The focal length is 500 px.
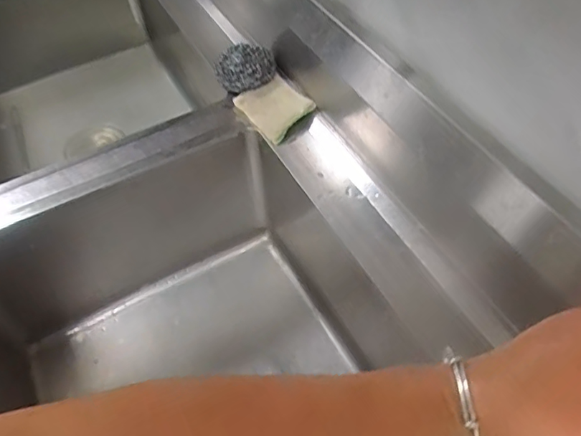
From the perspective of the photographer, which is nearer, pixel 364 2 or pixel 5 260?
pixel 364 2

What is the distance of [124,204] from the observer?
0.671 m

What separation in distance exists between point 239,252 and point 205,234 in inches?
2.74

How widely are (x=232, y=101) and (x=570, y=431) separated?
22.22 inches

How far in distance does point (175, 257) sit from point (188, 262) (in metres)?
0.025

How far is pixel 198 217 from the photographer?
0.760 meters

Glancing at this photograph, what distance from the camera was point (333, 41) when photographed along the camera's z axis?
57.4 cm

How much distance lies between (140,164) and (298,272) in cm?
30.2

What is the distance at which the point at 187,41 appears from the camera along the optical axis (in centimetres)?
111.2

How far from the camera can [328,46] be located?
1.910 ft

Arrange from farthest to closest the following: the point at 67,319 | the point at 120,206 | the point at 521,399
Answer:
the point at 67,319, the point at 120,206, the point at 521,399

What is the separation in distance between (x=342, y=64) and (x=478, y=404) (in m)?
0.438

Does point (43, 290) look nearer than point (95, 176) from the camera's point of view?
No

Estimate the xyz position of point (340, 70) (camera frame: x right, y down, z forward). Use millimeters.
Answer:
(59, -175, 598)

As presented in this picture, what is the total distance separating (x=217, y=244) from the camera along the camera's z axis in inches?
32.24

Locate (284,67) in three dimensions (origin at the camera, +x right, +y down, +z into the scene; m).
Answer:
(-0.009, -0.217, 0.725)

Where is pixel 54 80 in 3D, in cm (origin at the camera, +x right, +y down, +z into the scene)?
(-50.3, -29.2, 107.2)

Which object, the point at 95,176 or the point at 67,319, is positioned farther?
the point at 67,319

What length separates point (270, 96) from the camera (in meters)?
0.686

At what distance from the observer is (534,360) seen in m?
0.249

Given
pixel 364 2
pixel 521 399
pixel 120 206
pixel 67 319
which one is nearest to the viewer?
pixel 521 399

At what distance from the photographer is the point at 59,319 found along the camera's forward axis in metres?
0.751

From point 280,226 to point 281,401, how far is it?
0.604 meters
